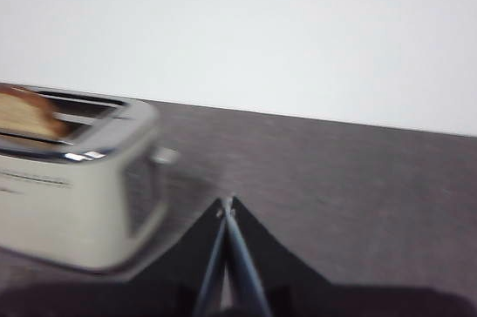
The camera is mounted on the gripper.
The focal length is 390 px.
For the fingers to line up with the dark brown crust, the hand should shift 9.0 inches to the left.
From the end effector fingertips to the bread it is 15.8 inches.
The gripper's remaining advance to be level with the dark brown crust is 12.4 inches.
